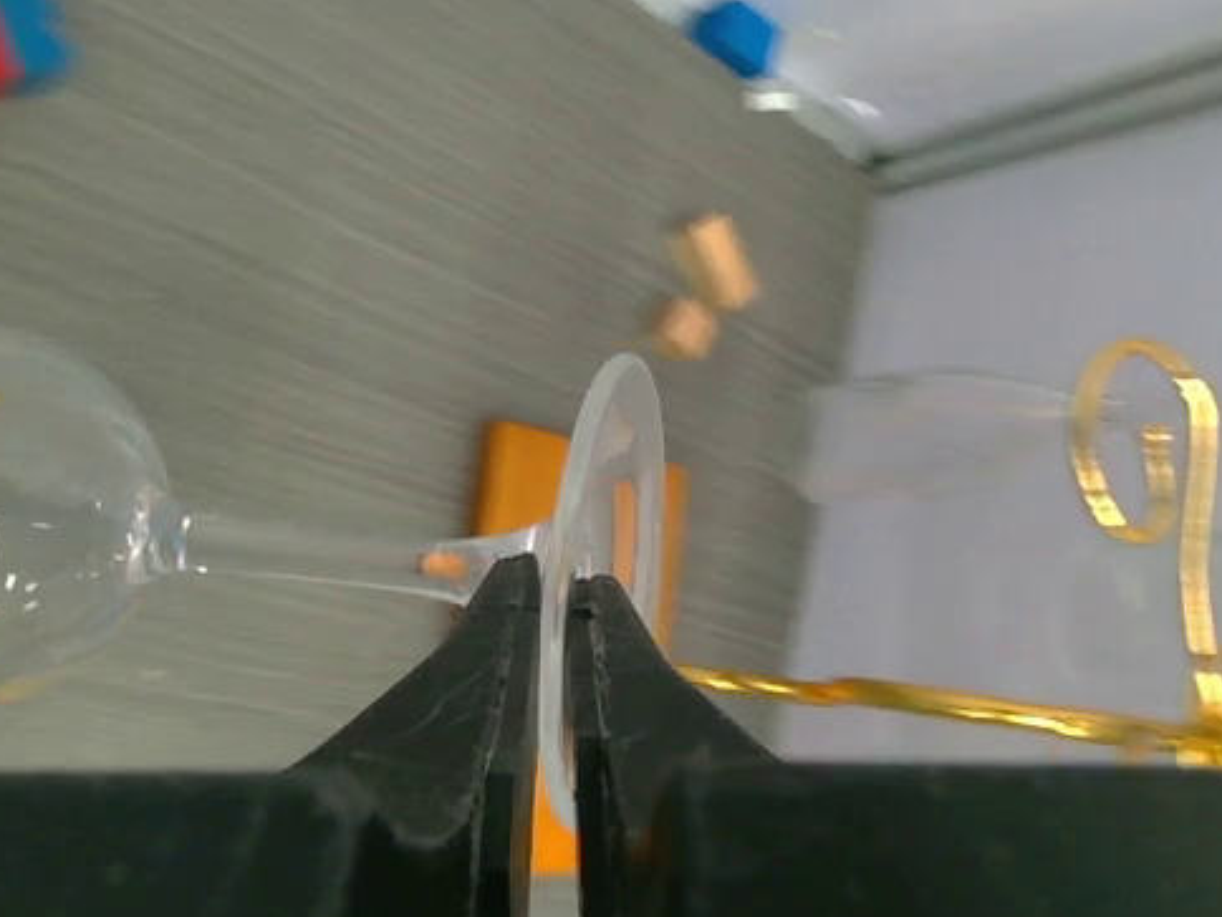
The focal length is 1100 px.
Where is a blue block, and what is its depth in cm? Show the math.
Pixel: (730, 31)
Edge pixels: (705, 12), (773, 61)
Size in the image = sqrt((773 - 705)^2 + (61 - 12)^2) = 84 px
True size ≈ 4.9 cm
Depth = focal length * true size / size in the image = 1100 * 4.9 / 84 = 64.2 cm
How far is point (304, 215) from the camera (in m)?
0.48
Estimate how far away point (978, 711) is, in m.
0.35
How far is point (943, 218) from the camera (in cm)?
72.1
